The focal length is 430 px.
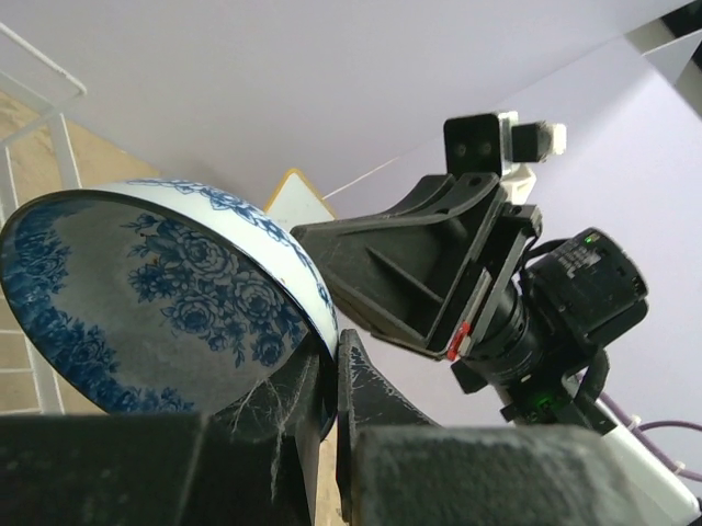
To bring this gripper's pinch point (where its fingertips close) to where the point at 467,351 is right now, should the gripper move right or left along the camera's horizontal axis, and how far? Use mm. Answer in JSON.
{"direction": "right", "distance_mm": 63}

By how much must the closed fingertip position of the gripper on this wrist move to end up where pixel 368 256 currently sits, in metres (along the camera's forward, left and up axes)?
(0.039, -0.013, 0.029)

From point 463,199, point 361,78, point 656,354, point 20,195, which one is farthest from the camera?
point 656,354

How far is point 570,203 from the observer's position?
86.5 cm

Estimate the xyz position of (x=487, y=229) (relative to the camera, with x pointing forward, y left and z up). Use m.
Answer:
(0.219, -0.067, 0.019)

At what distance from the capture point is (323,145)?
824 millimetres

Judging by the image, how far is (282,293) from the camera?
0.111 metres

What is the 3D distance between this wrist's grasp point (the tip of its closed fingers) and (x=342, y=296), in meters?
0.041

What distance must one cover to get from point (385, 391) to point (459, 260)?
0.436 feet

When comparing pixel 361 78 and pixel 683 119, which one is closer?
pixel 361 78

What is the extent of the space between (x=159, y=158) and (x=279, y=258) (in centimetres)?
63.2

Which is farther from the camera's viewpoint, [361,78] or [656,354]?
[656,354]

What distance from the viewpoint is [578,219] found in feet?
2.809

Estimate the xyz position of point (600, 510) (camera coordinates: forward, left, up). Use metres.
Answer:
(0.030, -0.017, -0.017)

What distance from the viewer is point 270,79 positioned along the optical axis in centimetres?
61.4

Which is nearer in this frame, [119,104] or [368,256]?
[368,256]

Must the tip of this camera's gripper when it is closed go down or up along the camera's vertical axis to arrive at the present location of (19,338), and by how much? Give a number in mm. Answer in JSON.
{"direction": "down", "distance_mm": 30}

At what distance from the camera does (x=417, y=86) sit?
0.786 meters

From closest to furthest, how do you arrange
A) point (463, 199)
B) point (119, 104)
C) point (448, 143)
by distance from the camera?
point (463, 199)
point (448, 143)
point (119, 104)

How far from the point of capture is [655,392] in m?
0.761

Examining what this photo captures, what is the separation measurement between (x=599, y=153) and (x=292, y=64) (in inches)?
25.75

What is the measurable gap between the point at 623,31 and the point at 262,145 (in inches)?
33.35

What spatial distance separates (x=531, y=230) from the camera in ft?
0.736

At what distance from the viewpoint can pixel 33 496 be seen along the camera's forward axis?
3.0 centimetres

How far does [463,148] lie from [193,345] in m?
0.199

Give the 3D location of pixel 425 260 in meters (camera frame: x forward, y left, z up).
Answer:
(0.211, -0.034, 0.003)

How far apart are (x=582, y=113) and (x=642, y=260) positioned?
33.3cm
